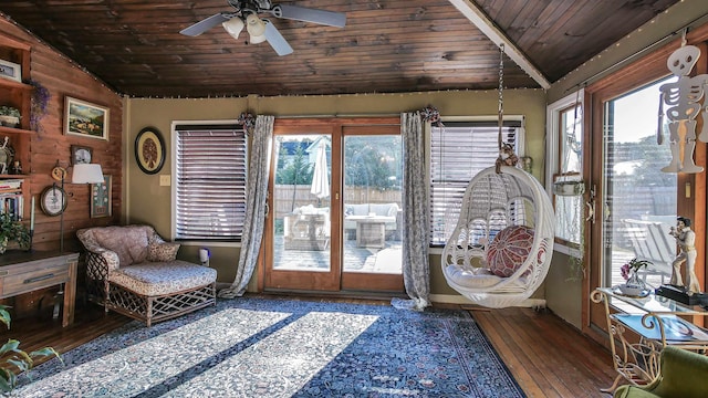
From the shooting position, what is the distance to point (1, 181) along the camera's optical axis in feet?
11.0

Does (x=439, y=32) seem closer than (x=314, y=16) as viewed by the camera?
No

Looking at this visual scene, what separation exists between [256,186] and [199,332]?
5.99 ft

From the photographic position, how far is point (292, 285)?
4.60m

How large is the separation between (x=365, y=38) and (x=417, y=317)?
2921 millimetres

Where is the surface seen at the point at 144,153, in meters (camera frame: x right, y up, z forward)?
(-2.80, 0.61, 4.75)

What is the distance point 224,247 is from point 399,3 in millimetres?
3523

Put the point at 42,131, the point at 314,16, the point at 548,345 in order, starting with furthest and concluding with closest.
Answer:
the point at 42,131 > the point at 548,345 > the point at 314,16

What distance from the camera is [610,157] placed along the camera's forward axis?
3068 mm

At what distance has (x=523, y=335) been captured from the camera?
3.34 m

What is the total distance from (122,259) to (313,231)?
7.25ft

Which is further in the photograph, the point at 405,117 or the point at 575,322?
the point at 405,117

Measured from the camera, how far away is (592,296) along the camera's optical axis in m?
2.29

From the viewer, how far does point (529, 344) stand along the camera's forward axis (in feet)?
10.3

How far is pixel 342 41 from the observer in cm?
364

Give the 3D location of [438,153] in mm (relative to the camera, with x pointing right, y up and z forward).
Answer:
(1024, 555, 4305)

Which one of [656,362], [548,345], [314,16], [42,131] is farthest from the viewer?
[42,131]

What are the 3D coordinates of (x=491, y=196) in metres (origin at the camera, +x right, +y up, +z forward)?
(1.30, 0.03, 3.36)

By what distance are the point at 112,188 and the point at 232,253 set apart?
1.77 m

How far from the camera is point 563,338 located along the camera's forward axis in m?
3.25

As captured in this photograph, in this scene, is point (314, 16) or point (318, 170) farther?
point (318, 170)

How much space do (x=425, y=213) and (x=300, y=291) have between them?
6.14 feet

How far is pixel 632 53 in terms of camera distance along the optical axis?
8.93 feet
